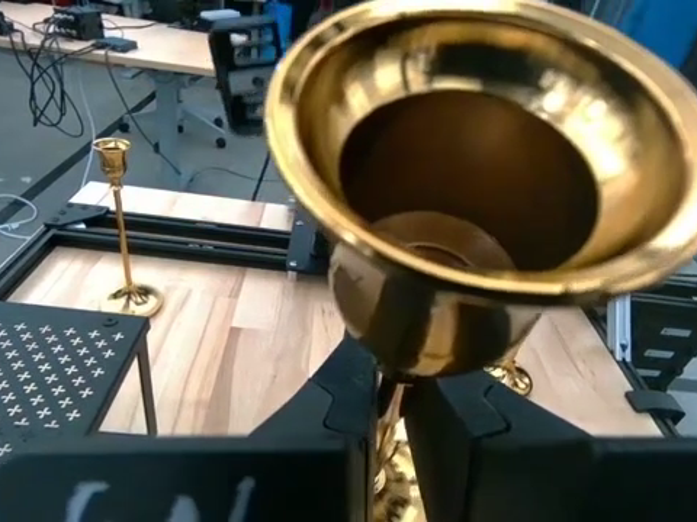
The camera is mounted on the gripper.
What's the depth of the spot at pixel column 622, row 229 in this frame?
68 millimeters.
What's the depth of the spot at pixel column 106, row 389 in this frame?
283 millimeters.
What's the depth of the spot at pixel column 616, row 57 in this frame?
73 millimeters.
